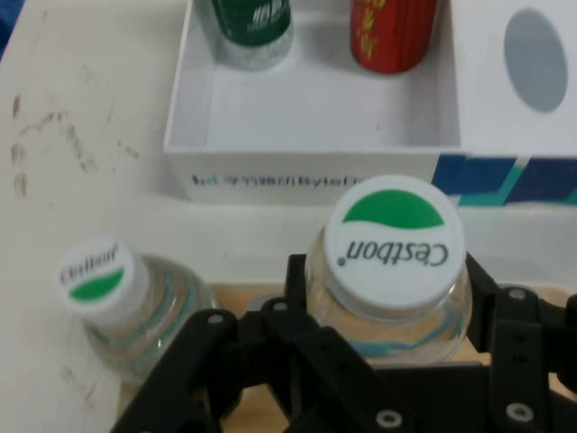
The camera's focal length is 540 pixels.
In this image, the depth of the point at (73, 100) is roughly 0.487 m.
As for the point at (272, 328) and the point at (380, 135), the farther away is the point at (380, 135).
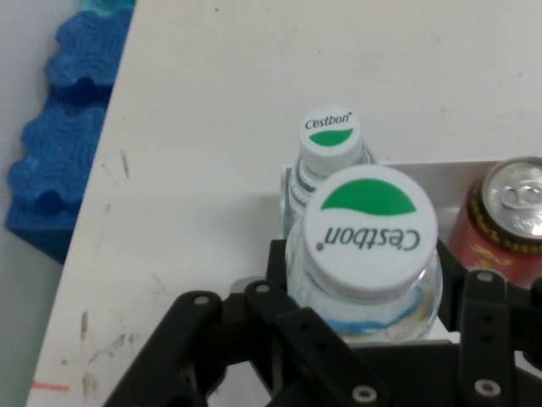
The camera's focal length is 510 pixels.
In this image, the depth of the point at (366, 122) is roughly 0.486 m.
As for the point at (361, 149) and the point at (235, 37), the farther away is the point at (235, 37).
